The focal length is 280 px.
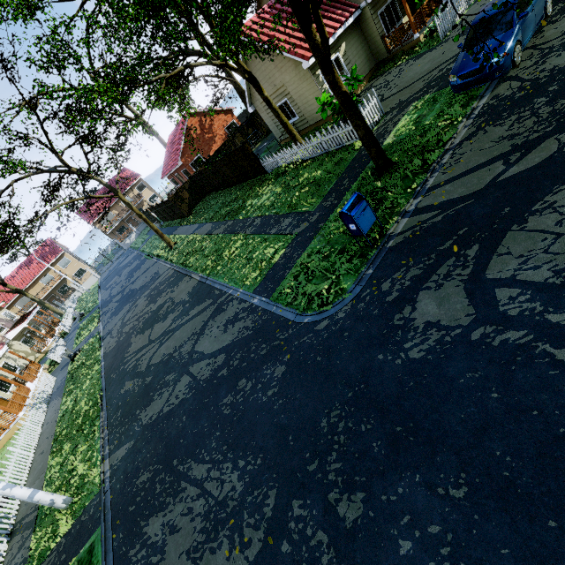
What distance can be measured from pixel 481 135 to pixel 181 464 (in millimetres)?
11361

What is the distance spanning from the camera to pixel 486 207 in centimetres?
590

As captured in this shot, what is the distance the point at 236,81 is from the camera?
27.2 m

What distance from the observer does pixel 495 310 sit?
450cm

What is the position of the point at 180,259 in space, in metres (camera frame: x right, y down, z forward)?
(-7.07, -1.56, 19.58)

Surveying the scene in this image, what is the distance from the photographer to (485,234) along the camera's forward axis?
5.50 metres

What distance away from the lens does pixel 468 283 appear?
508 cm

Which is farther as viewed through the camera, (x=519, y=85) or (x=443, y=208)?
(x=519, y=85)

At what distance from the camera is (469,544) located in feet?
10.2

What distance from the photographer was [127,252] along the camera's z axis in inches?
1750

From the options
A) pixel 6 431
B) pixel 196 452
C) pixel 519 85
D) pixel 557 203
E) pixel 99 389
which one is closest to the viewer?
pixel 557 203

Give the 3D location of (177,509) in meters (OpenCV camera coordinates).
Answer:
(-2.22, 4.79, 5.96)

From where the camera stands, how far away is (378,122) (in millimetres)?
12438

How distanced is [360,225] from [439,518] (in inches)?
221

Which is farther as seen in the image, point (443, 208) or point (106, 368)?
point (106, 368)

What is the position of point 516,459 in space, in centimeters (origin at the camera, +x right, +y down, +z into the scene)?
(273, 207, 330)

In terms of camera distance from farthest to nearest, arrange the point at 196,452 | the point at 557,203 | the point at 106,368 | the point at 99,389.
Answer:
the point at 106,368 → the point at 99,389 → the point at 196,452 → the point at 557,203

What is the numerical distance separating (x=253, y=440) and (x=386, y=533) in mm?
2960

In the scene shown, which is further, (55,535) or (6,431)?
(6,431)

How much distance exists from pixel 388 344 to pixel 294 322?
275 cm

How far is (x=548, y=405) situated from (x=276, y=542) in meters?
4.25

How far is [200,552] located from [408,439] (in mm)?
4229

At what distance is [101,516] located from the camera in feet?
24.1
